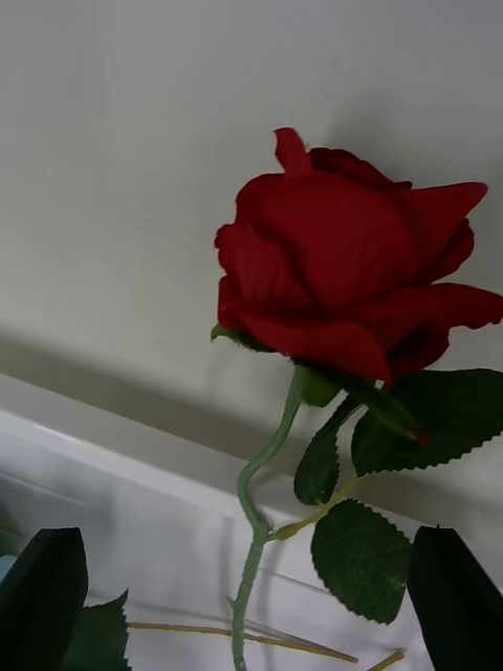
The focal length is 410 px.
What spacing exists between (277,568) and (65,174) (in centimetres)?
22.7

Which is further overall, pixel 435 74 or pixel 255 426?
pixel 255 426

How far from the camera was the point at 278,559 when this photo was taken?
225mm

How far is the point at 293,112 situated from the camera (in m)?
0.153

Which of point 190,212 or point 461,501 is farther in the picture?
point 461,501

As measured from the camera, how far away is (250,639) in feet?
0.829

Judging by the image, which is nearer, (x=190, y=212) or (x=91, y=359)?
(x=190, y=212)

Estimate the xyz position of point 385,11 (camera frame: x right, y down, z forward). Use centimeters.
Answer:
(4.6, -10.9, 13.7)

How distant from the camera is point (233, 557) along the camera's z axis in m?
0.230

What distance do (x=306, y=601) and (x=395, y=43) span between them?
0.271 meters

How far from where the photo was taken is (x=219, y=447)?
0.215 m

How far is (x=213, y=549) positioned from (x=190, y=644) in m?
0.088

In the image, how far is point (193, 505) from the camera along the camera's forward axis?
22.3 cm

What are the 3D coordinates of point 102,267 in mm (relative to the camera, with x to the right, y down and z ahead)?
(-68, -31, 190)

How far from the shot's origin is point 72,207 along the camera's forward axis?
0.596 ft

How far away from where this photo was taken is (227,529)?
0.224 metres

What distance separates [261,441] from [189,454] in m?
0.044

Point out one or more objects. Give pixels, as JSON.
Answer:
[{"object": "rose", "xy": [346, 262]}]
